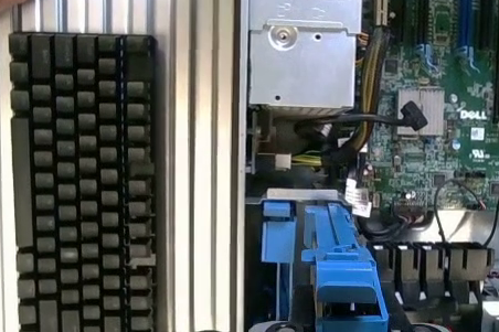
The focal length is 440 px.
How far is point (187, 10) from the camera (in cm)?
41.0
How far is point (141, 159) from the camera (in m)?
0.387
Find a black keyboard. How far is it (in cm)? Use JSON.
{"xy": [83, 87], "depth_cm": 38.0}
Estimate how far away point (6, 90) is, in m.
0.402
